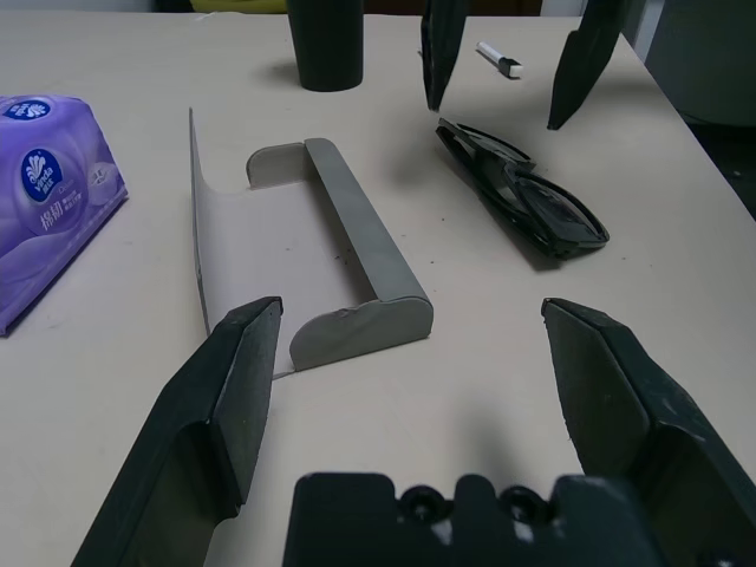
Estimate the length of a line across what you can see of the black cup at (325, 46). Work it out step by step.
Physical size: about 6.2 cm
Edges: (293, 46), (363, 46)
Apparent size = 363 - 293 = 70 px
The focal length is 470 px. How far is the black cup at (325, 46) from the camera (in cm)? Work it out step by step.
Distance = focal length * physical size / apparent size = 470 * 6.2 / 70 = 41.6 cm
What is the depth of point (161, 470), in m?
0.069
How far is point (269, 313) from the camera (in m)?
0.117
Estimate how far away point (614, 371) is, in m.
0.087
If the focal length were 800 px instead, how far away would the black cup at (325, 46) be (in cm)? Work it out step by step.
Distance = focal length * physical size / apparent size = 800 * 6.2 / 70 = 70.9 cm
